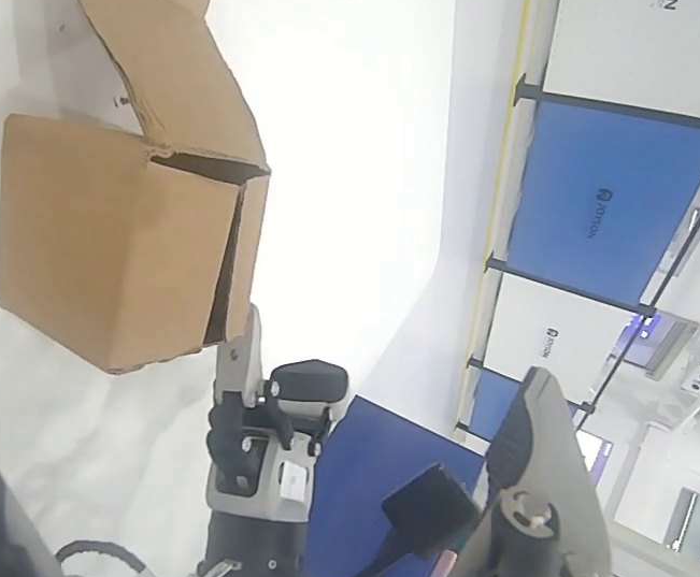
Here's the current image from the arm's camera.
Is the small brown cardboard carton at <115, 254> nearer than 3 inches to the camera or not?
No
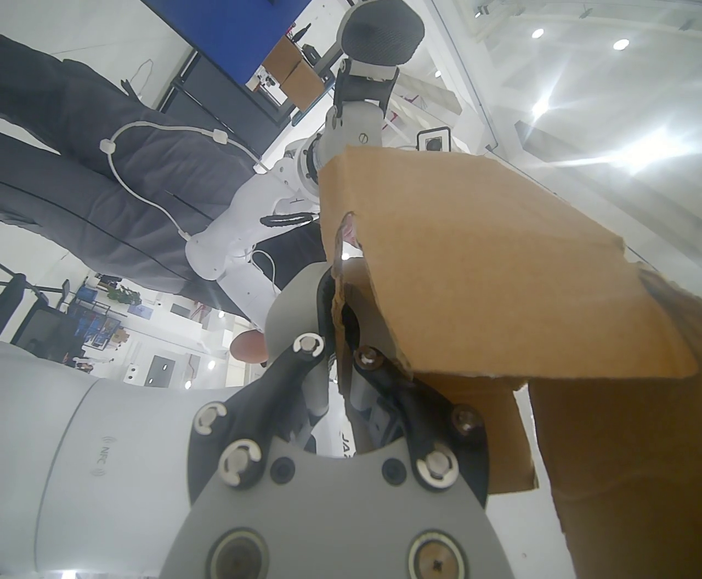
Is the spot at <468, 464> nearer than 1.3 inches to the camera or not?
No
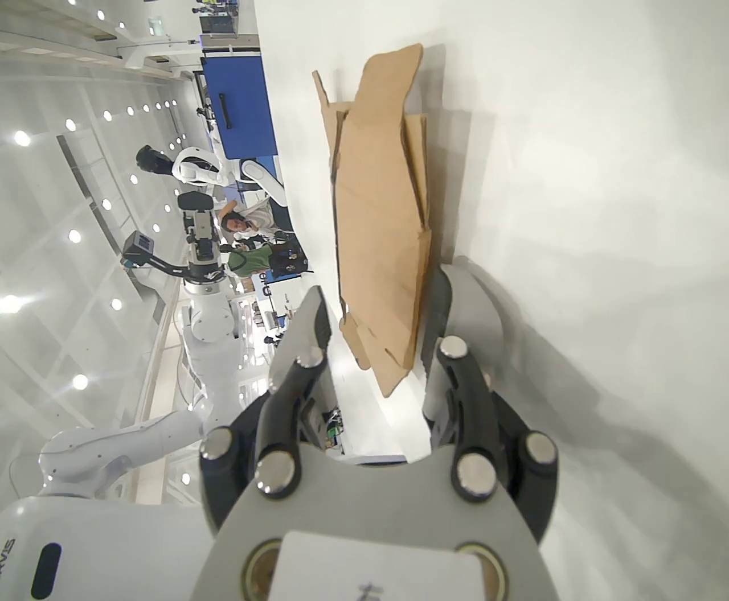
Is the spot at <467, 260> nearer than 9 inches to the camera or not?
Yes
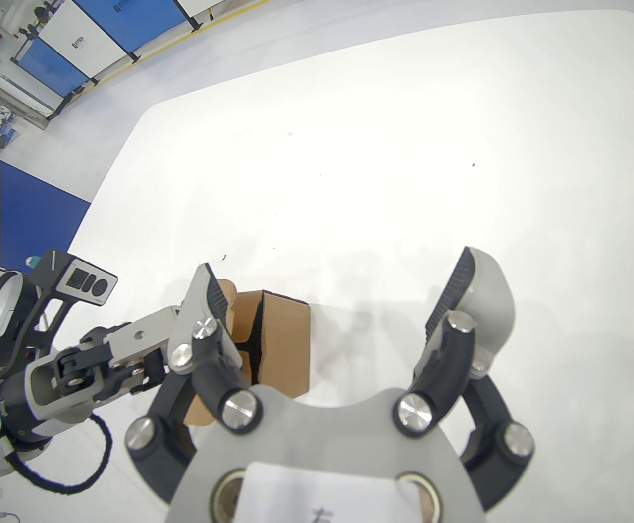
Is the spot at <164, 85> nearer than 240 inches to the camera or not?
Yes
